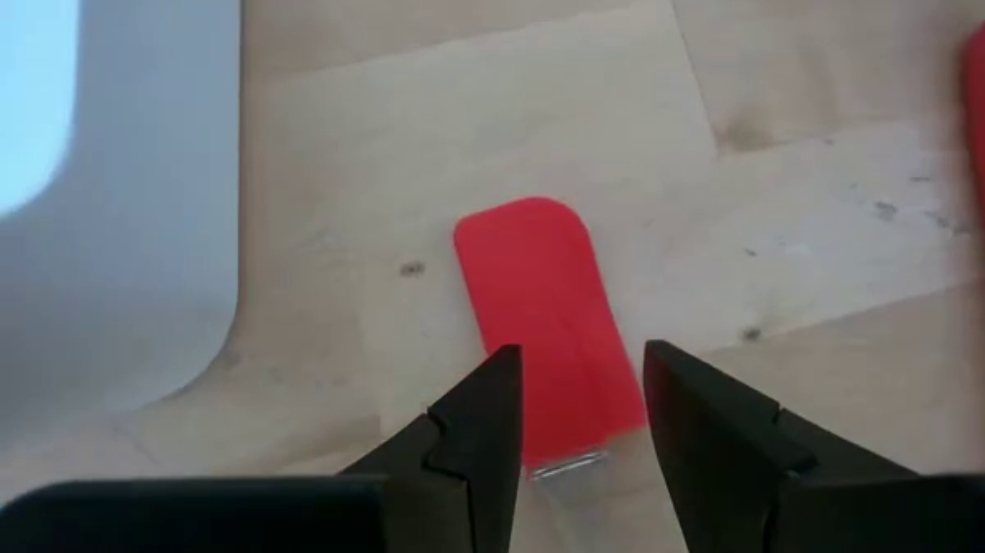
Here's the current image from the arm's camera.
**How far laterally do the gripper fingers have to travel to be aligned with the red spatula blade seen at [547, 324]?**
Left 0.6 cm.

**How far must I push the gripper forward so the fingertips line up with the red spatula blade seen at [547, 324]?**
1.7 cm.

